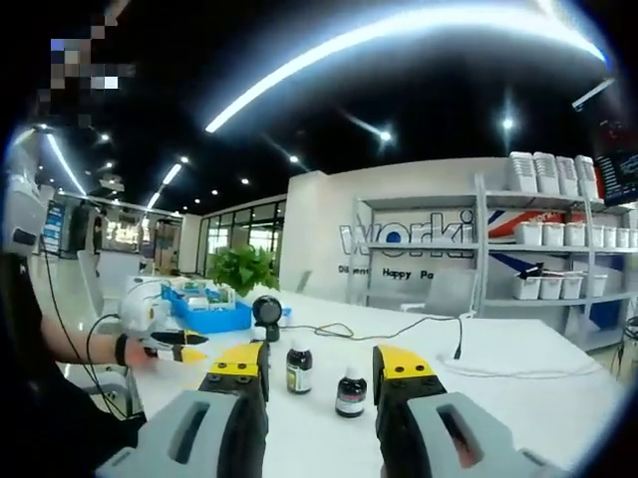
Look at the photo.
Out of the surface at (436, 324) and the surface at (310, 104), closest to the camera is the surface at (436, 324).
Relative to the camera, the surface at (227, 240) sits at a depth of 596 centimetres.
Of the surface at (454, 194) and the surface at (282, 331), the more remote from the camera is the surface at (454, 194).
